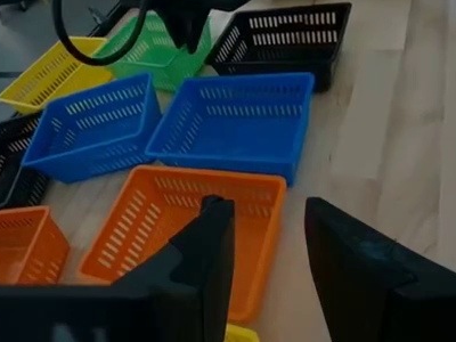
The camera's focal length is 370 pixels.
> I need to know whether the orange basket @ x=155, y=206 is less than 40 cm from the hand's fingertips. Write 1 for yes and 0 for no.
1
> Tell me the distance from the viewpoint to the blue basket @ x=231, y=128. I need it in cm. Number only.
43.0
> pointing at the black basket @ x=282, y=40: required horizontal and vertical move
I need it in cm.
right by 4.4 / up by 2.7
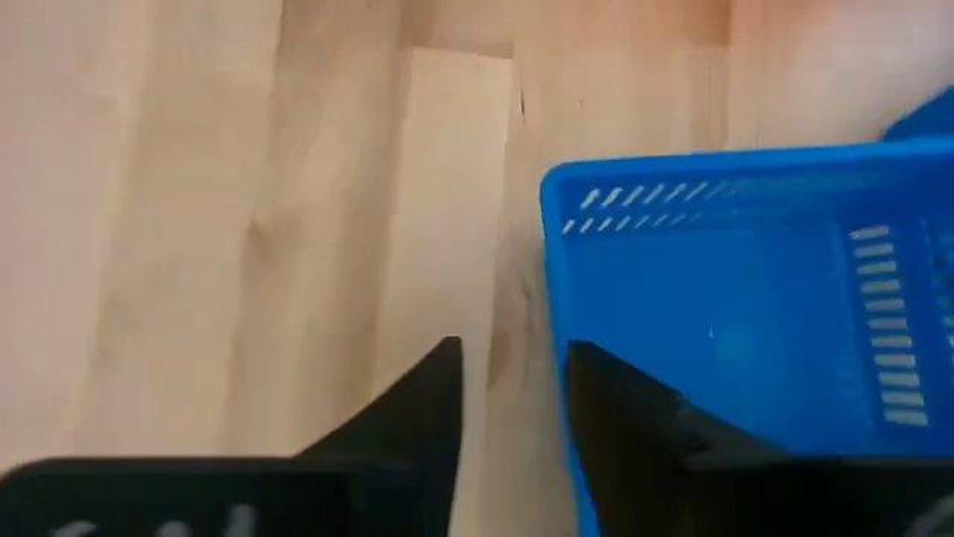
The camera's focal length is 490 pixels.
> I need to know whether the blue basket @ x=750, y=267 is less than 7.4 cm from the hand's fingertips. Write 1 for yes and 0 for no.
0
